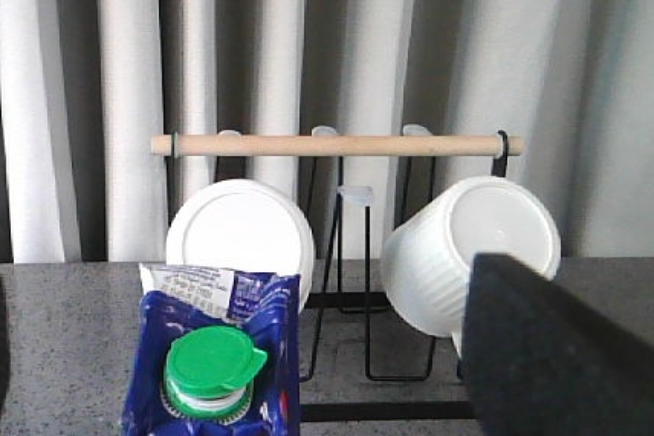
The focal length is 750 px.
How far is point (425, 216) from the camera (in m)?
0.463
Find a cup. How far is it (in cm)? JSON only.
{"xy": [483, 213], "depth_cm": 44.8}
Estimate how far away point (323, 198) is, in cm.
68.3
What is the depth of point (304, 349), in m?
0.568
